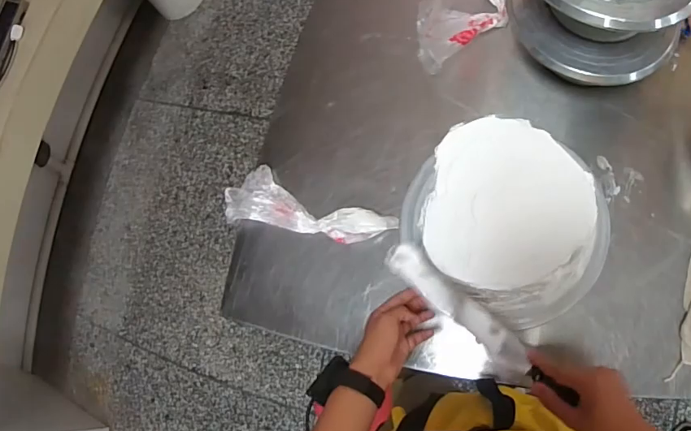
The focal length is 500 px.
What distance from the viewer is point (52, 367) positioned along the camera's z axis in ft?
5.743

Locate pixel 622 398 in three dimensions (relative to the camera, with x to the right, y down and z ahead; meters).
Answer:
(0.270, 0.204, 0.439)

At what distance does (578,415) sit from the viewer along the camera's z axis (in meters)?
0.446

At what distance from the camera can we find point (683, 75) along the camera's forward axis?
73.5 centimetres

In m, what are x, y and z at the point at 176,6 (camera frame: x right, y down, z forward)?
(-0.768, -0.841, 1.929)

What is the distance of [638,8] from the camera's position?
52.0 centimetres

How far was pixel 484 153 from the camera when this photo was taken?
0.585 meters

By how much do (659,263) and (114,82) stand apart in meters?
2.094

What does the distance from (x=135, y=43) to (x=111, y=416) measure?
1.540m

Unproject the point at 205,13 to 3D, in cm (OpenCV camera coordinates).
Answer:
(-64.9, -83.9, 200.8)

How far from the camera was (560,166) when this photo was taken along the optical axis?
1.815 feet

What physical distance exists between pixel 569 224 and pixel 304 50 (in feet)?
2.055

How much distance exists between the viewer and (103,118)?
195.5cm

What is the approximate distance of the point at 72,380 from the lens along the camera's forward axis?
5.704ft

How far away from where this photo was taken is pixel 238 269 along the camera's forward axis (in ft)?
2.936
